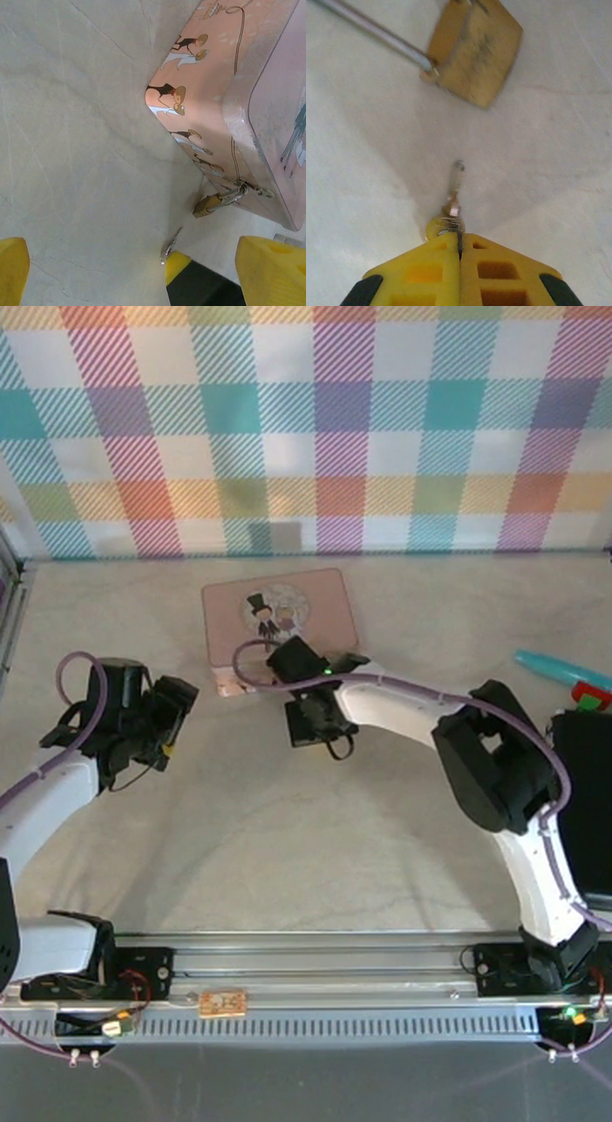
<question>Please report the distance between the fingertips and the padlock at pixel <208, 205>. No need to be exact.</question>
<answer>216 mm.</answer>
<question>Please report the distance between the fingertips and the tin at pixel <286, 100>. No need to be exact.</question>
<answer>171 mm.</answer>
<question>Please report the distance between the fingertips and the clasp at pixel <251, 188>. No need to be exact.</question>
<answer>194 mm.</answer>
